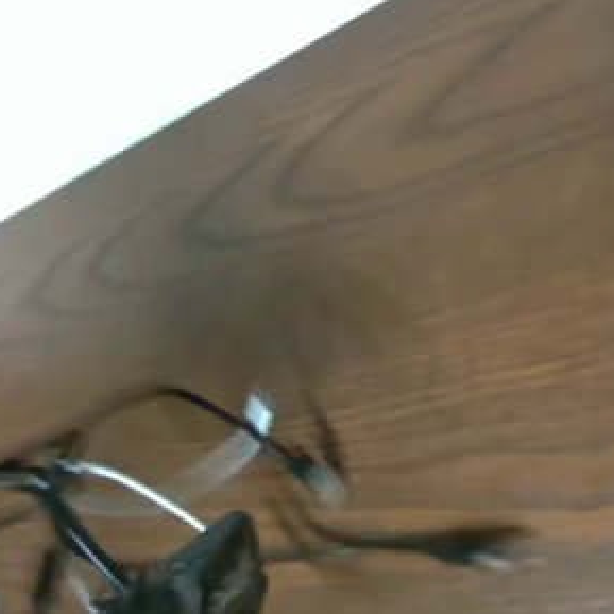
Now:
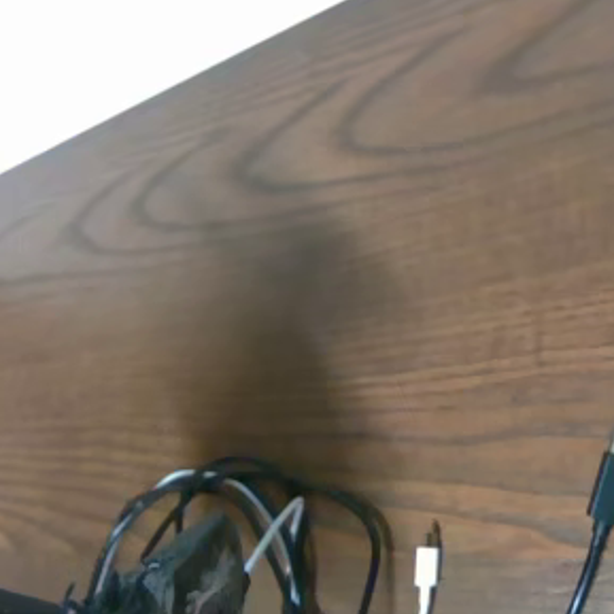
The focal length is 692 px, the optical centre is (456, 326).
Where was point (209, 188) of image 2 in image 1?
[160, 246]
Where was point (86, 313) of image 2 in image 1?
[48, 375]
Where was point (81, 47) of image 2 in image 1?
[30, 122]
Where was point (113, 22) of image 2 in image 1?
[59, 96]
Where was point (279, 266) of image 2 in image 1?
[229, 316]
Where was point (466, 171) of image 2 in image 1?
[395, 214]
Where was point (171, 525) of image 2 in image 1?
hidden
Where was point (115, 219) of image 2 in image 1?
[72, 282]
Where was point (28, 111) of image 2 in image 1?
out of view
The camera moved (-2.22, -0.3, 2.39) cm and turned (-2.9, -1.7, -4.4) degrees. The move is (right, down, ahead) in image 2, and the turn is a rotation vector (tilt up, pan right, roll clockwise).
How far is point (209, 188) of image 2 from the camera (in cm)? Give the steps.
Match in image 1: (160, 246)
Lens distortion: small
With the camera's turn undone = (160, 246) rotated by (2.9, 1.7, 4.4) degrees = (190, 190)
Disparity in x = 190 - 209 = -19 px
Pixels from centre = 190 - 456 = -266 px
Depth = (focal length · move right - pixels from centre · move ahead) / disparity = (692 · (-2.22) - (-266) · 2.39) / (-19) = (-1536.24 - (-635.74)) / (-19) = -900.5 / (-19) = 47.4 cm
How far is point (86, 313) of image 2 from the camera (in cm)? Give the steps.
Match in image 1: (48, 375)
Lens distortion: small
With the camera's turn undone = (48, 375) rotated by (2.9, 1.7, 4.4) degrees = (74, 309)
Disparity in x = 74 - 86 = -12 px
Pixels from centre = 74 - 456 = -382 px
Depth = (focal length · move right - pixels from centre · move ahead) / disparity = (692 · (-2.22) - (-382) · 2.39) / (-12) = (-1536.24 - (-912.98)) / (-12) = -623.26 / (-12) = 51.9 cm
